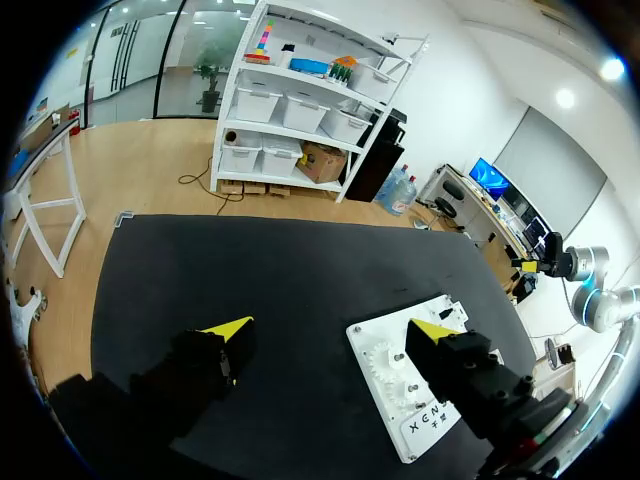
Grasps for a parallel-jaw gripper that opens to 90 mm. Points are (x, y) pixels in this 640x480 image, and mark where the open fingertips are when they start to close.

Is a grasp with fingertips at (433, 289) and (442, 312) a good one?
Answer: No

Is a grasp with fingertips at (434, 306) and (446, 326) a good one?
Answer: Yes

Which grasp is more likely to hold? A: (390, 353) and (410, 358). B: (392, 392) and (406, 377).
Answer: B

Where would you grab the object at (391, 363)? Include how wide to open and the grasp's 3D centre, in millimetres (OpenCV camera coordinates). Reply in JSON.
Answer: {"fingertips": [[393, 399], [405, 374]], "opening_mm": 46, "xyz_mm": [96, 197, 232]}

